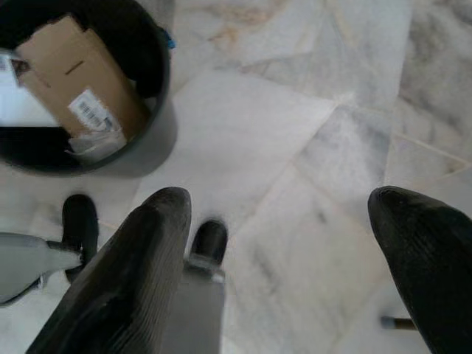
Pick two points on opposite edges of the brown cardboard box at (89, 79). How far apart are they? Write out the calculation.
Actual span ≈ 14.4 cm
Opposite edges: (52, 112), (113, 59)
Span in pixels = √((113 − 52)² + (112 − 59)²) = 81 px
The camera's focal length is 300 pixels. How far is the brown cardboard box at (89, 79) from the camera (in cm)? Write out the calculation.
Distance = focal length × actual span ÷ span in pixels = 300 × 14.4 ÷ 81 = 53.3 cm
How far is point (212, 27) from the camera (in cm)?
73.6
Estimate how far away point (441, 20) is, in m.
0.765
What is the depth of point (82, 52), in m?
0.507
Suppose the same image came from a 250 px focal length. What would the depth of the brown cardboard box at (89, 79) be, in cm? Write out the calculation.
Distance = focal length × actual span ÷ span in pixels = 250 × 14.4 ÷ 81 = 44.4 cm
